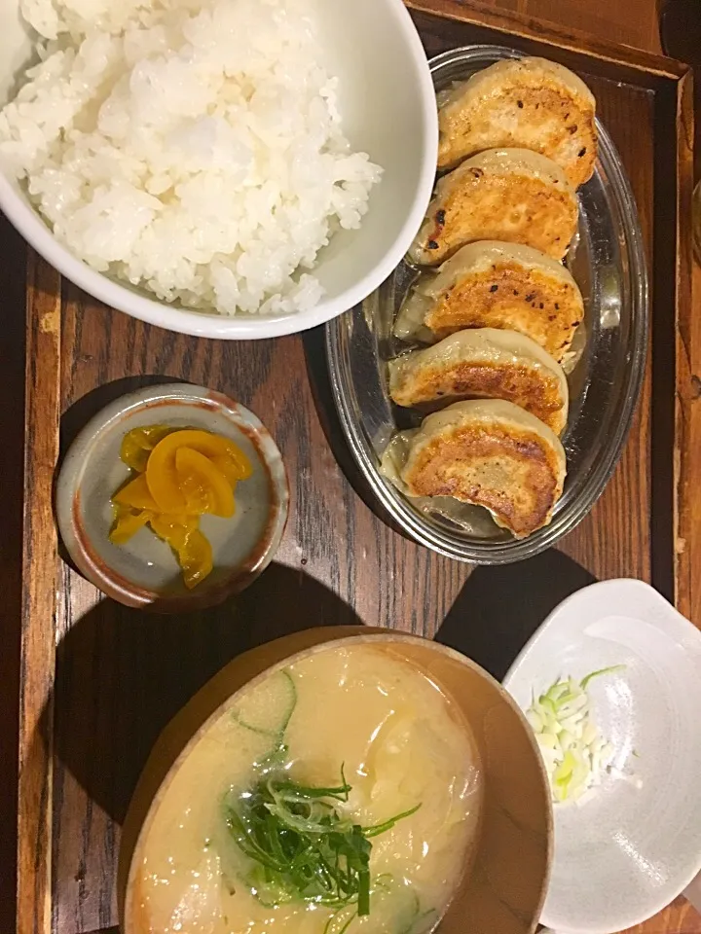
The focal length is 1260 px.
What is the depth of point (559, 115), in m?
0.534
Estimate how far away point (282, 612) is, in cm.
52.1
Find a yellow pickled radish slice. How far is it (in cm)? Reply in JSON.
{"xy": [203, 447], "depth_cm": 49.0}
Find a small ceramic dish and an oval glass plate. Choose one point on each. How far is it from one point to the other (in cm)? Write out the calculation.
Small ceramic dish: pixel (145, 550), depth ≈ 48.7 cm
Oval glass plate: pixel (587, 380), depth ≈ 56.9 cm
Gap in the image plane ≈ 19.9 cm
Depth gap = 56.9 − 48.7 = 8.2 cm
Distance = √(gap in the image plane² + depth gap²) = √(19.9² + 8.2²) = 21.5 cm
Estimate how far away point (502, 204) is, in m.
0.525
